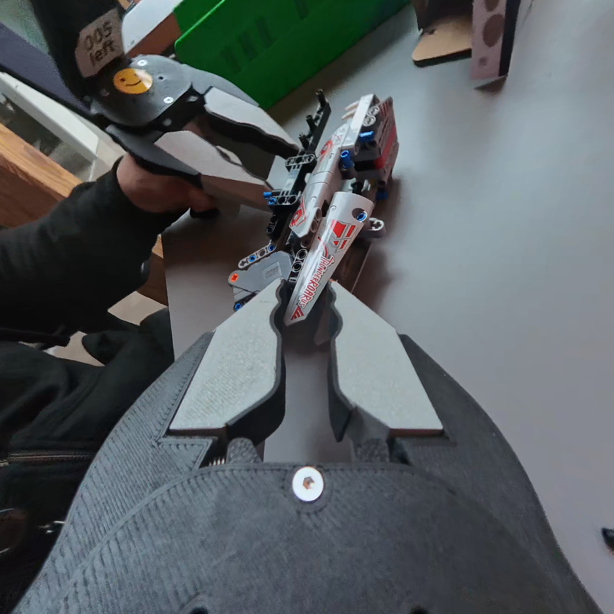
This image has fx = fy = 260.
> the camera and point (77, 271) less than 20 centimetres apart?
no
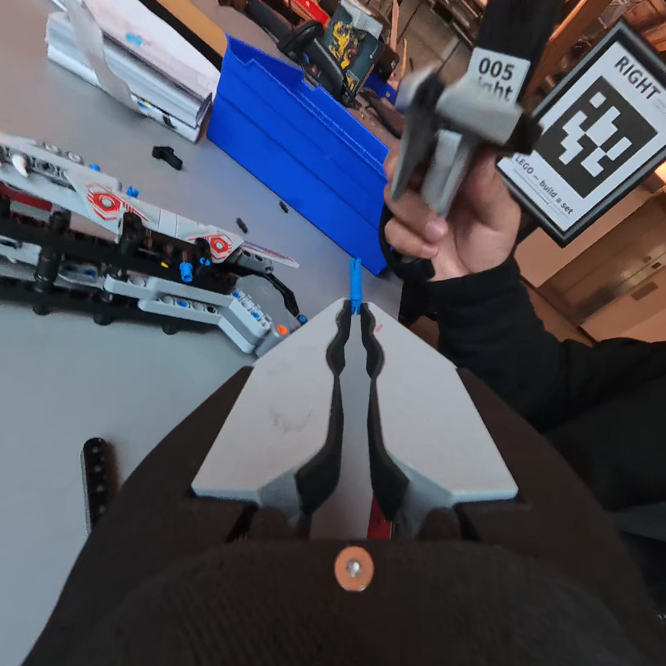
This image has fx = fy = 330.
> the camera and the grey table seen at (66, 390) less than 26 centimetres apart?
yes
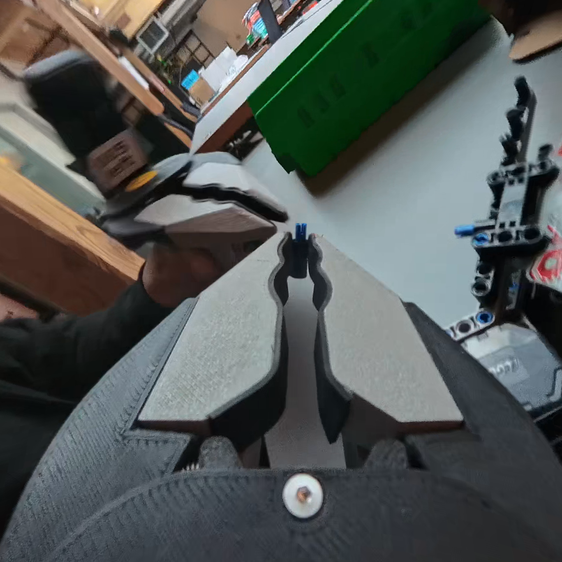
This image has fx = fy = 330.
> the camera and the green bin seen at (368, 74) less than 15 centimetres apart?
no
